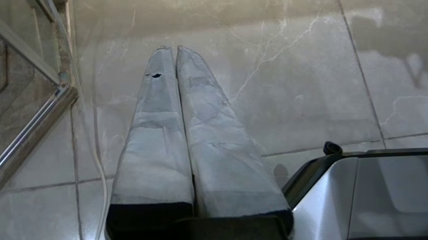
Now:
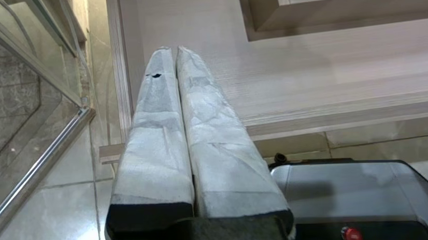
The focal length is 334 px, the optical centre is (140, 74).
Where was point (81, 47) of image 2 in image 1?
[59, 9]
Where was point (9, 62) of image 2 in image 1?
out of view
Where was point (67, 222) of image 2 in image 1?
[40, 237]
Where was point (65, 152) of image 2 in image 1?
[38, 145]
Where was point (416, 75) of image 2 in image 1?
out of view
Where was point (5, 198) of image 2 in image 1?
out of view
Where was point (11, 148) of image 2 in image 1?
out of view
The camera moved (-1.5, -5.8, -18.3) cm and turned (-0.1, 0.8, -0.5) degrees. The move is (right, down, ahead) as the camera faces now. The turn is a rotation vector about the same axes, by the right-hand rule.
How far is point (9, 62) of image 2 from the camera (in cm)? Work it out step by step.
Same point in image 1: out of view, so can't triangulate
Depth by eye ≈ 81.4 cm
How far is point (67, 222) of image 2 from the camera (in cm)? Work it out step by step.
Same point in image 1: (40, 237)
Lens distortion: small
Corrected for the turn = (40, 237) rotated by (0.1, -0.8, 0.5) degrees = (34, 236)
Parallax in x = 34 - 67 = -33 px
Pixels from centre = 34 - 140 = -106 px
Depth = (focal length × move right - pixels from centre × move ahead) / parallax = (334 × (-1.5) - (-106) × (-18.3)) / (-33) = (-501 - 1939.8) / (-33) = -2440.8 / (-33) = 74.0 cm
